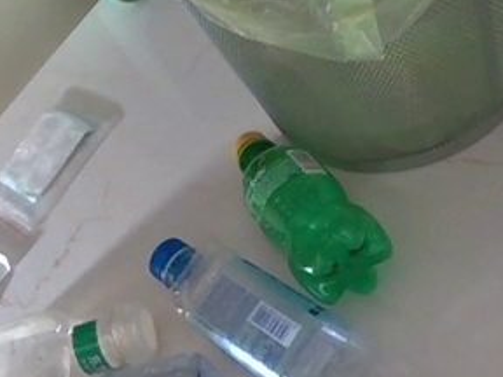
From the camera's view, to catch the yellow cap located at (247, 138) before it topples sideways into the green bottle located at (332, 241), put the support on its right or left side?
right
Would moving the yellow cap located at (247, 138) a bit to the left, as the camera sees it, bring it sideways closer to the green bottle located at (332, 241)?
no
